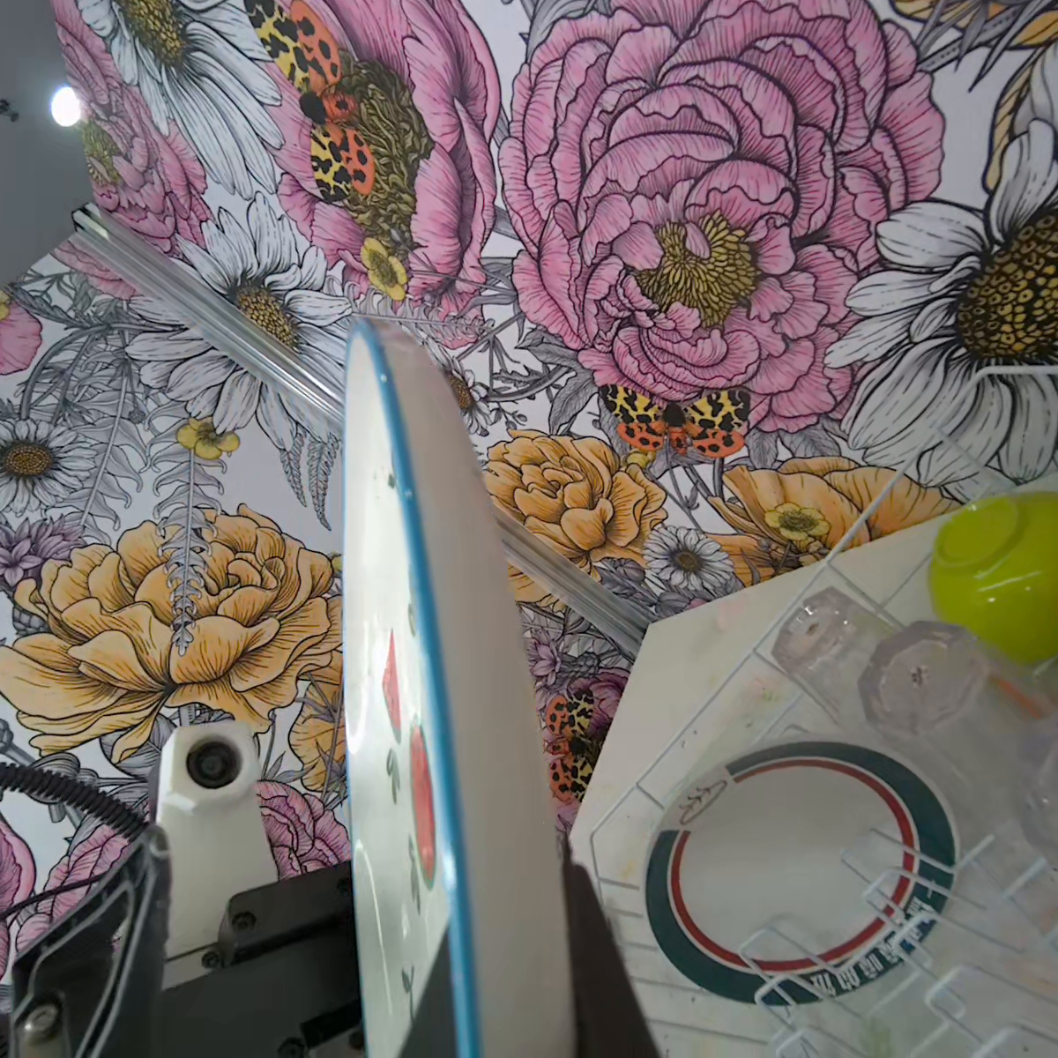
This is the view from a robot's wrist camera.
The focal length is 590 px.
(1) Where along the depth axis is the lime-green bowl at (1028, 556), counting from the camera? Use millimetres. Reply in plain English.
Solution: It's 346 millimetres away.
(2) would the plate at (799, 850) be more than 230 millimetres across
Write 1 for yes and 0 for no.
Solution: 0
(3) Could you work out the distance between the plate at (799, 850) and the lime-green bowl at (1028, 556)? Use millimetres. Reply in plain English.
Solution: That's roughly 209 millimetres.
